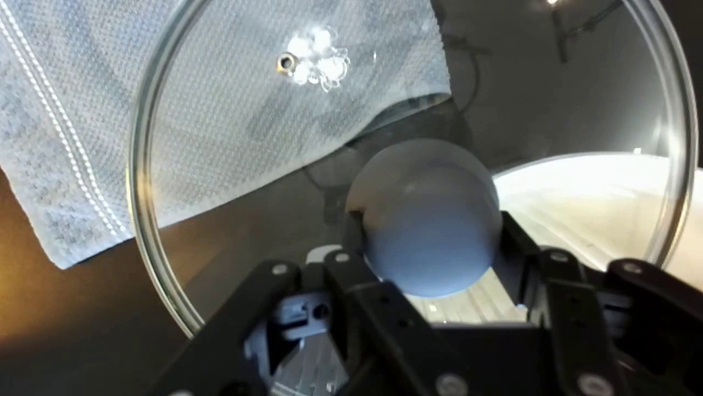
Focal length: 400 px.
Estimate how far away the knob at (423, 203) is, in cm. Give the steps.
Actual span: about 6.3 cm
Opposite edges: (398, 143), (460, 291)
Span in pixels = sqrt((460 - 398)^2 + (291 - 143)^2) = 160 px
Distance = focal length * actual span / span in pixels = 400 * 6.3 / 160 = 15.8 cm
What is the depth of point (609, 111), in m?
0.267
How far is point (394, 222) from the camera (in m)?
0.145
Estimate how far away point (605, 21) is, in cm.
26.2
